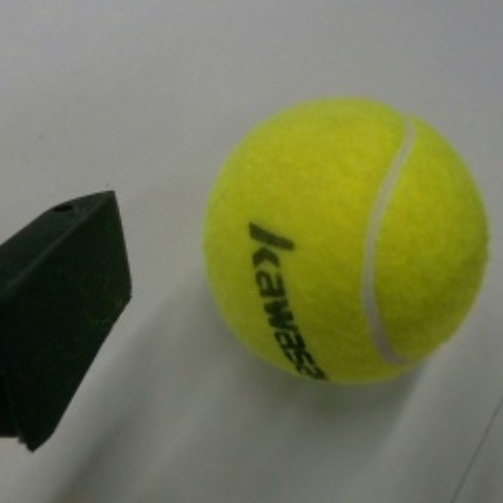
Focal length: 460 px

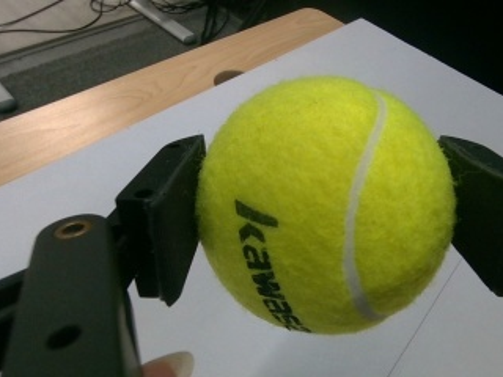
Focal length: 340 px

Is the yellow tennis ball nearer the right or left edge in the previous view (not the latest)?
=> right
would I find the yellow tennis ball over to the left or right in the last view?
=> right
